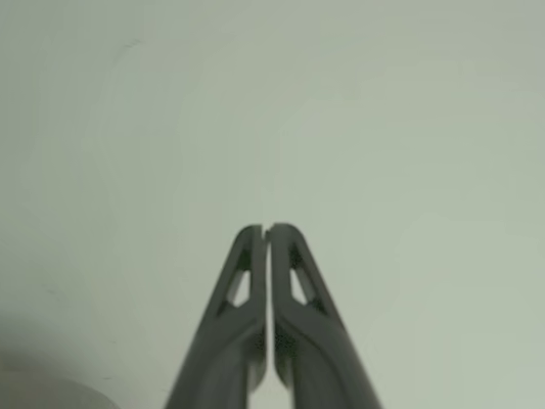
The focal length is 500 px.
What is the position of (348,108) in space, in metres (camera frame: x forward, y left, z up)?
(0.578, -0.087, 0.111)

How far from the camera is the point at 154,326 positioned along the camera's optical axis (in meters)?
0.771

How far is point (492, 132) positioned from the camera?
1.951ft

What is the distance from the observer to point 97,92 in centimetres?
55.9

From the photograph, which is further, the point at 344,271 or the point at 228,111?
the point at 344,271

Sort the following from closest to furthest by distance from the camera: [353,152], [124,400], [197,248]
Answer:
[353,152], [197,248], [124,400]

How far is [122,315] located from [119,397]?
0.206 m

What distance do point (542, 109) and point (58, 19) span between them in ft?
1.790

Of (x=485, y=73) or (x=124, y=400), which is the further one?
(x=124, y=400)

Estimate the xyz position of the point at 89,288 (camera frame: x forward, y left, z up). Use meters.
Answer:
(0.727, 0.269, -0.124)

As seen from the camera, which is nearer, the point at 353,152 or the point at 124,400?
the point at 353,152

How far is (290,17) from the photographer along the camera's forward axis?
0.519 meters

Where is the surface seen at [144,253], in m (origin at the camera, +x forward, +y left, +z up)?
(0.691, 0.178, -0.067)

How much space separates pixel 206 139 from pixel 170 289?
25.4cm

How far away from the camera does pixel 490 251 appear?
691mm

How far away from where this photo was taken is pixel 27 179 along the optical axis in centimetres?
62.2

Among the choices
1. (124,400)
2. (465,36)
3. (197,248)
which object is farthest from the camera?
(124,400)

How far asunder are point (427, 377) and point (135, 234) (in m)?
0.529

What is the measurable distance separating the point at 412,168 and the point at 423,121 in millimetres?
64

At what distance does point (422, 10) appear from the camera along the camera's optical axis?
1.698 ft

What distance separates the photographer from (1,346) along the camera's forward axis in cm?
79.4

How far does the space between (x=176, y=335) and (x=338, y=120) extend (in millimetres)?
430

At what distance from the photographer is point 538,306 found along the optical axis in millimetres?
743
